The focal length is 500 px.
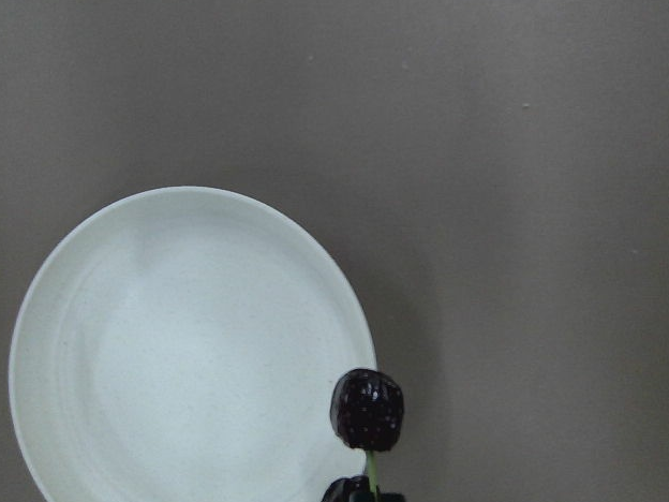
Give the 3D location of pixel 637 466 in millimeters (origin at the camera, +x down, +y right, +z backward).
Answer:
(109, 153, -249)

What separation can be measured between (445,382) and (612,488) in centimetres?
9.7

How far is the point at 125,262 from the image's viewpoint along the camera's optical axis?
0.932 ft

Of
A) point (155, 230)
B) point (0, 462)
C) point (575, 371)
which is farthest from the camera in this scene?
point (0, 462)

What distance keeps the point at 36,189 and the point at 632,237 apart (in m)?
0.341

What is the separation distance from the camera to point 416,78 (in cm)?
27.2

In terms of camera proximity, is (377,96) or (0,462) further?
(0,462)

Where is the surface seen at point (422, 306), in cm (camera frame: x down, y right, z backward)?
(3.0, 4.8, -26.7)

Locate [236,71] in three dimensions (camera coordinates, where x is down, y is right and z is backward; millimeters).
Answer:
(-104, -57, -288)

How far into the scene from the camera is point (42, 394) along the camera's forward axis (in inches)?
11.01

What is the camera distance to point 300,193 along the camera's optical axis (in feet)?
0.917

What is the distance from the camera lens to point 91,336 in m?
0.289

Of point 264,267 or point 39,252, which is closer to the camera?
point 264,267

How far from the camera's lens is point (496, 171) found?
0.865ft

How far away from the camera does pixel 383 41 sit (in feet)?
0.903

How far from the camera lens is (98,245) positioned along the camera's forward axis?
0.908ft

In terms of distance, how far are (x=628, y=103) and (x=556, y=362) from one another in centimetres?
13.8

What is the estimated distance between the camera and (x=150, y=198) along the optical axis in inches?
10.44

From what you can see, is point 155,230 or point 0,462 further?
point 0,462

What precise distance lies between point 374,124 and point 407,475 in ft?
0.626

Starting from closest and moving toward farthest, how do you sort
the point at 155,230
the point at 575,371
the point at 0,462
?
the point at 575,371 < the point at 155,230 < the point at 0,462

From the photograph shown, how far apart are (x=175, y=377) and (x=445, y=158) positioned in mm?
196

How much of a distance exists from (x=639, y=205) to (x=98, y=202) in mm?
302
